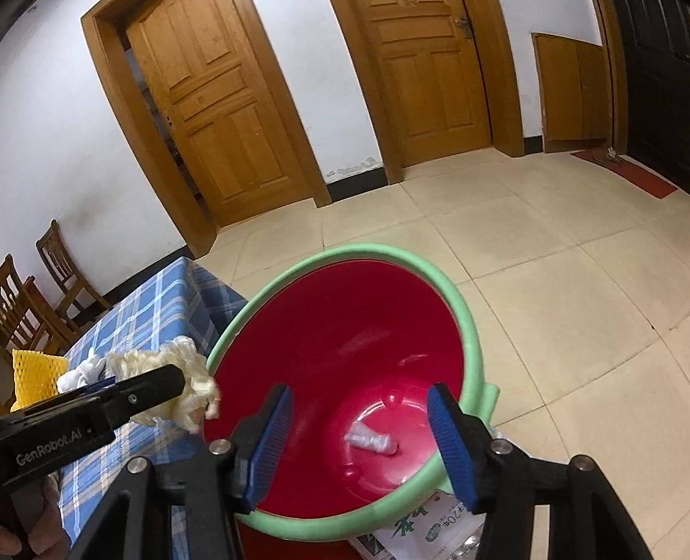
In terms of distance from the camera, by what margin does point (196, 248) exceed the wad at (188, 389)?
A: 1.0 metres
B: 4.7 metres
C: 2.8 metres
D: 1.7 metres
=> D
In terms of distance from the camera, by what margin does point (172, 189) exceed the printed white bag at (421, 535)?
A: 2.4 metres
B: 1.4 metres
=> B
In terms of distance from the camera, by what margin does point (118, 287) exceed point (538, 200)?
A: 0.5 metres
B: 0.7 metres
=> B
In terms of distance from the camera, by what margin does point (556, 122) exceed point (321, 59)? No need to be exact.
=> 0.2 metres
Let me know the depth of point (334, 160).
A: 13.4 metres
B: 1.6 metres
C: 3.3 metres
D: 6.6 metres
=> B
